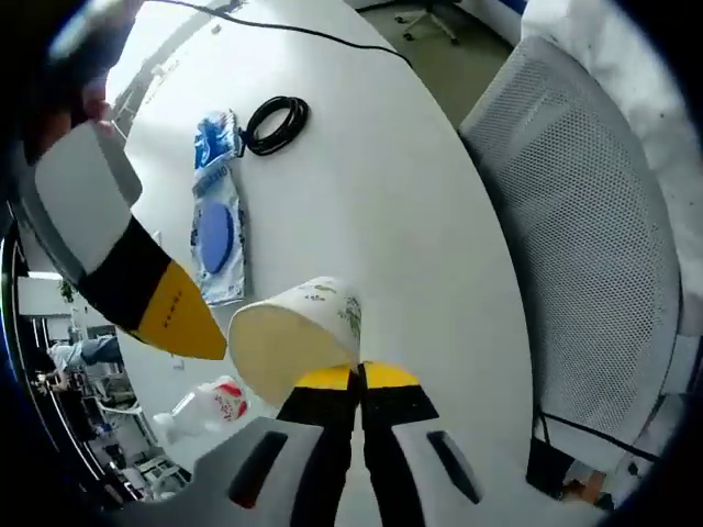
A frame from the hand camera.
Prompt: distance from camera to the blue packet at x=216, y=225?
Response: 29.4 cm

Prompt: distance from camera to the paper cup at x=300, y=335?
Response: 9.7 cm

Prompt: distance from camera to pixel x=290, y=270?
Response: 27.1 cm

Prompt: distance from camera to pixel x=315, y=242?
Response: 26.4 cm

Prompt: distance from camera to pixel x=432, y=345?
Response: 22.6 cm

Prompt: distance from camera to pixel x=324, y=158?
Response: 26.8 cm

